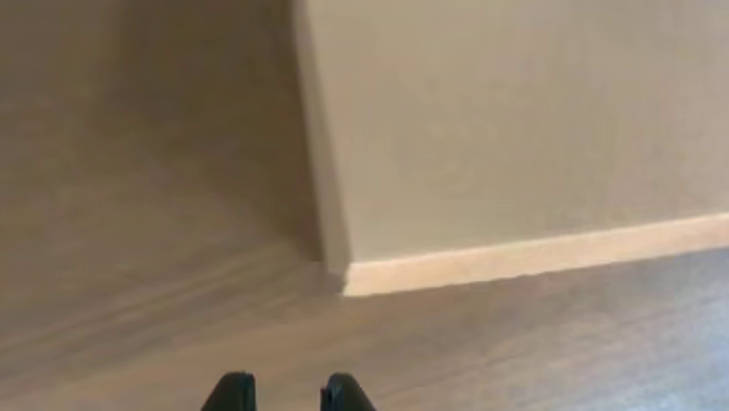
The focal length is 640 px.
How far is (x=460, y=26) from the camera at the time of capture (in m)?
0.259

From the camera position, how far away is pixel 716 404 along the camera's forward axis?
37.8 cm

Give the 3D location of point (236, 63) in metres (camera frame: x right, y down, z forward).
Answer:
(-0.073, -0.081, 0.356)

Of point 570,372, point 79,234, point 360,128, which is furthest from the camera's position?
point 570,372

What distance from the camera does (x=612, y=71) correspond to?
0.258m

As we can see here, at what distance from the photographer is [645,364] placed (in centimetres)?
37.4

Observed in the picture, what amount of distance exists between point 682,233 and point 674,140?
0.035m

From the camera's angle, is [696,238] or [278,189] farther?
[278,189]

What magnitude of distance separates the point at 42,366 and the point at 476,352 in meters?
0.236

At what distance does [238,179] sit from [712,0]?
0.238 metres

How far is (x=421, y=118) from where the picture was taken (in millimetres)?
244

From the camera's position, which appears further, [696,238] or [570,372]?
[570,372]

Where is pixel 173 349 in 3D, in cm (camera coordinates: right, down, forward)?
(-10.4, 7.8, 34.0)

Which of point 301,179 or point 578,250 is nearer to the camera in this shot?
point 578,250

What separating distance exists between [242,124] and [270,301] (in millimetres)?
100

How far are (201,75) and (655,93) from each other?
0.228m

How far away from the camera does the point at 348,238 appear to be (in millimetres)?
225

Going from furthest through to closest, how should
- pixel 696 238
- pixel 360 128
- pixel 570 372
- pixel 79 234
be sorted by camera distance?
pixel 570 372 → pixel 79 234 → pixel 696 238 → pixel 360 128

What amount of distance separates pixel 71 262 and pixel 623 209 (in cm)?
27.2

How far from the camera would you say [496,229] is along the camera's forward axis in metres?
0.232

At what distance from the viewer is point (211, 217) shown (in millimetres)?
348

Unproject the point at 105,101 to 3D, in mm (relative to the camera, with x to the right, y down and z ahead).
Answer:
(-147, -59, 345)

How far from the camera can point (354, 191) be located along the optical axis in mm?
231
